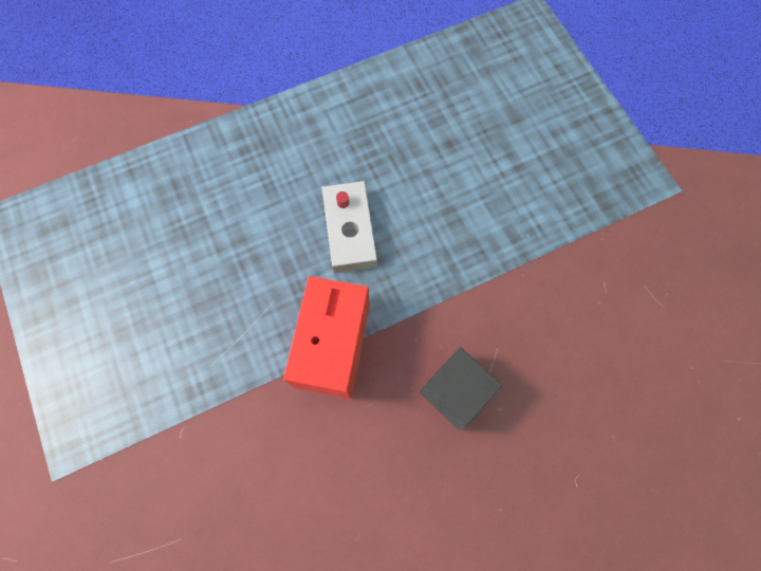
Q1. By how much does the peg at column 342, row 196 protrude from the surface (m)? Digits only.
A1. 0.009

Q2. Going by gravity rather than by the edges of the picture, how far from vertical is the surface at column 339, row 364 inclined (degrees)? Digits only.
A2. 90

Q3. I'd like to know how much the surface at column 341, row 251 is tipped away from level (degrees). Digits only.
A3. 0

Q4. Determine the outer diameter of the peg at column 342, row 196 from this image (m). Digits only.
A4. 0.009

